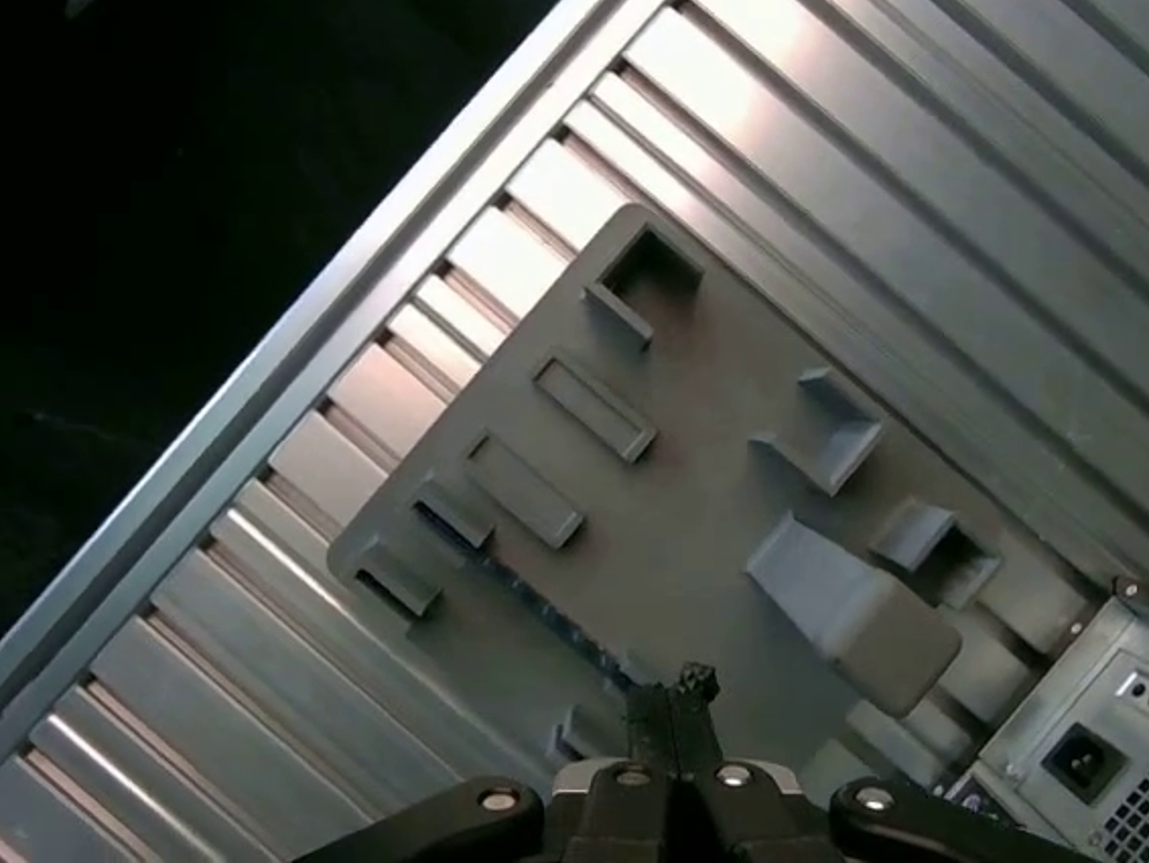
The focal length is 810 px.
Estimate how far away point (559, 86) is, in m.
0.36
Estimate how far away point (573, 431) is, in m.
0.35
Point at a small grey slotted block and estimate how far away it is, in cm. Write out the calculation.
Pixel: (863, 620)
Endpoints: (816, 649), (884, 571)
Size in pixels = √((884 − 816)² + (649 − 571)²) = 103 px
True size ≈ 2.8 cm
Distance from the camera = focal length × true size ÷ size in pixels = 810 × 2.8 ÷ 103 = 22.0 cm
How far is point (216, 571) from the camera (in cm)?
35.1
